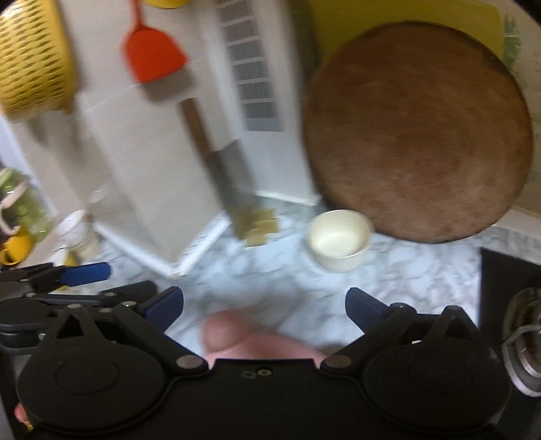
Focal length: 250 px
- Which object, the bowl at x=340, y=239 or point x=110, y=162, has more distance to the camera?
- The bowl at x=340, y=239 sits farther back.
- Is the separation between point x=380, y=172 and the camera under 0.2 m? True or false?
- false
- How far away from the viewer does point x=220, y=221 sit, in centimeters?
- 48.6 cm, roughly.
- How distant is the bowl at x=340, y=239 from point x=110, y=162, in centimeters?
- I'd say 40.4 cm.
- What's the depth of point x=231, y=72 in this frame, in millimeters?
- The depth is 367 mm.
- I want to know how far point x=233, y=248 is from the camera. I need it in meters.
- 0.511 m or so.
